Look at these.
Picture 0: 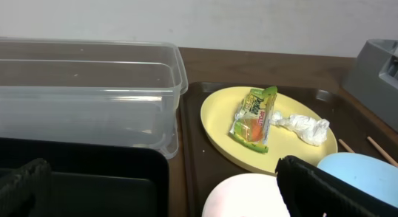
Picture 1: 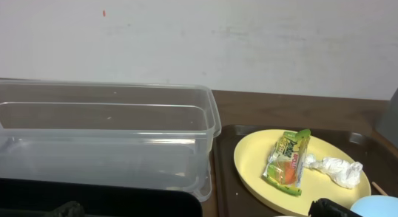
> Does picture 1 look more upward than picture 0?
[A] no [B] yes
B
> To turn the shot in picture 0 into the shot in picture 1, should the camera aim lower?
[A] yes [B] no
B
